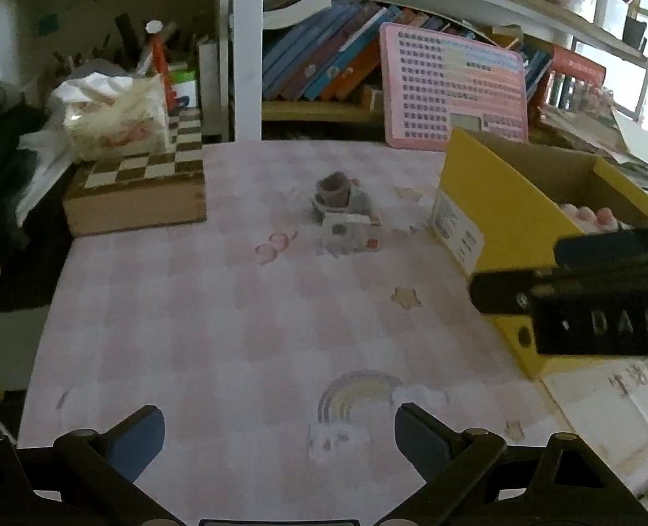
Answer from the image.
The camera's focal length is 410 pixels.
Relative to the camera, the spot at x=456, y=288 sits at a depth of 14.2 in.
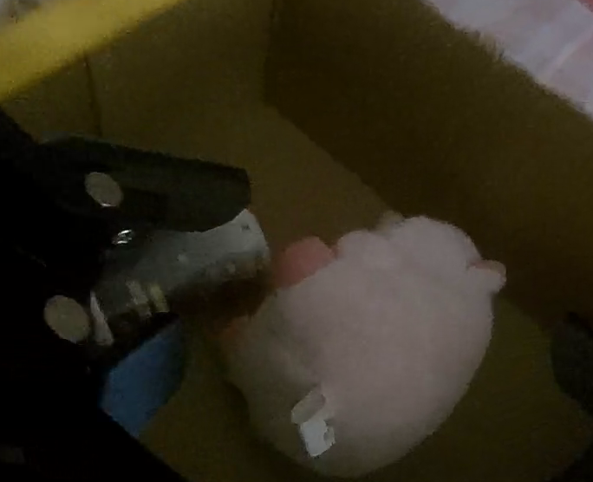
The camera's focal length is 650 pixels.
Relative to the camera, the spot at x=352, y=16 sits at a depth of 9.7 in.
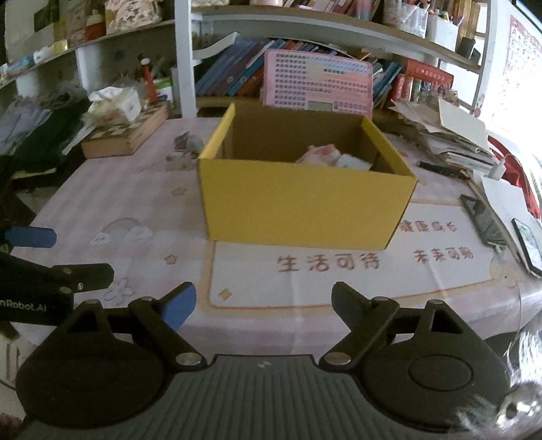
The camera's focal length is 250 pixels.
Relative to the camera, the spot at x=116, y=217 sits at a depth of 13.8 in.
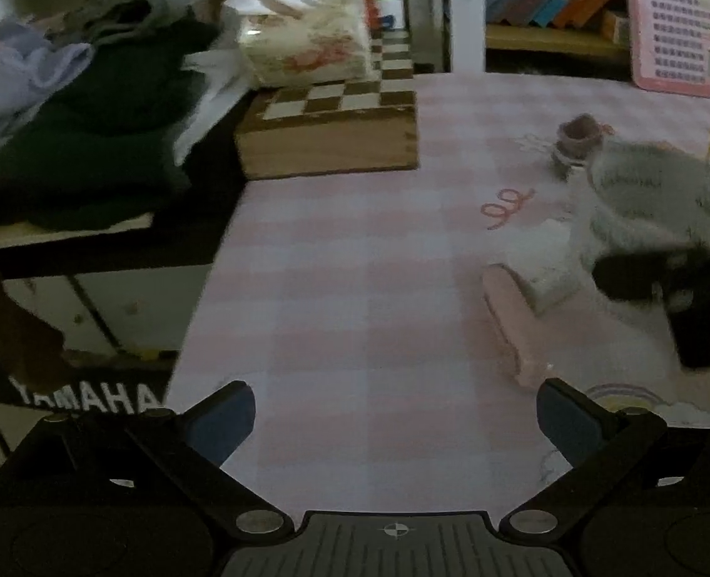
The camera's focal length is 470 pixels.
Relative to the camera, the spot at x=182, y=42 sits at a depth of 16.5 in.
